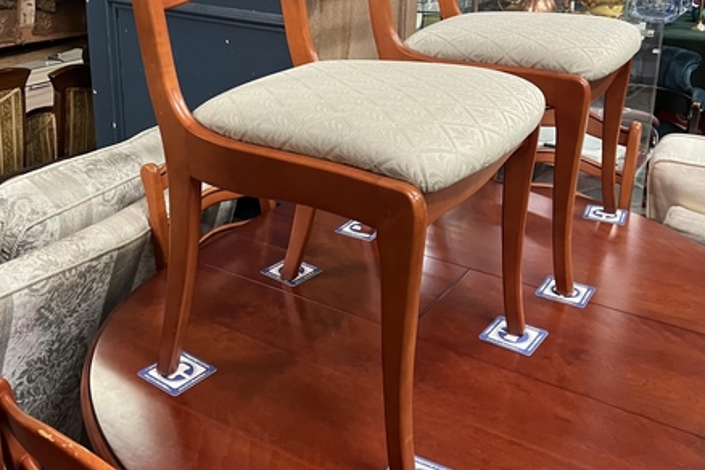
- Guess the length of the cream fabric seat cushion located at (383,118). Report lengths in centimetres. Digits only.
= 43
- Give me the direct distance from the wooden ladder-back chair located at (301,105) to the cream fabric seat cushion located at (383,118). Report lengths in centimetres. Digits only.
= 12
